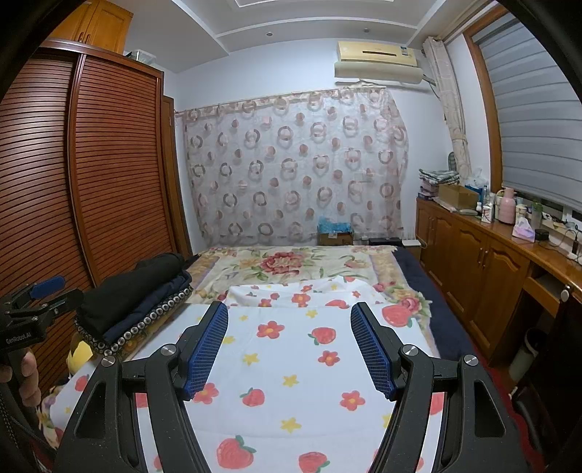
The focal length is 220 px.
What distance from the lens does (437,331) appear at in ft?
2.171

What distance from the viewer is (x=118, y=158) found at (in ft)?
2.703

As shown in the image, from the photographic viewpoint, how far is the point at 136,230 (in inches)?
40.00

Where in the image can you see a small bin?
(527,352)

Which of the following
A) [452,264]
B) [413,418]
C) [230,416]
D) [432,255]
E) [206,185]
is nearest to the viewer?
[413,418]

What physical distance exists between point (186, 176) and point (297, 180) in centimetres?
122.7

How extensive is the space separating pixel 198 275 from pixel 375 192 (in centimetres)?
176.4

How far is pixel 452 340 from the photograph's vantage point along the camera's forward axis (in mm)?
593

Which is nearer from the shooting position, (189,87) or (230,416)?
(230,416)

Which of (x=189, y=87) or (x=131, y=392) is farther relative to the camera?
(x=189, y=87)

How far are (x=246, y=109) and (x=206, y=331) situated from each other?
2.358 meters

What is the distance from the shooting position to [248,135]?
202.8 cm

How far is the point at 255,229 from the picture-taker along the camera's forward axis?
233.6cm

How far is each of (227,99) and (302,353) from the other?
7.869 feet

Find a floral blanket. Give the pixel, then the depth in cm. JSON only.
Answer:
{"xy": [283, 263], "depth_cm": 137.3}

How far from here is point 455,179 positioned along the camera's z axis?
5.434 ft

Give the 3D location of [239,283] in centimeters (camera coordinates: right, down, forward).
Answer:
(-26.8, 18.9, 114.9)

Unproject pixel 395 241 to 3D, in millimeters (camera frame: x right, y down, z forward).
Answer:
(1053, -58, 2108)

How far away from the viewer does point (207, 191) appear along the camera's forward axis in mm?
2260
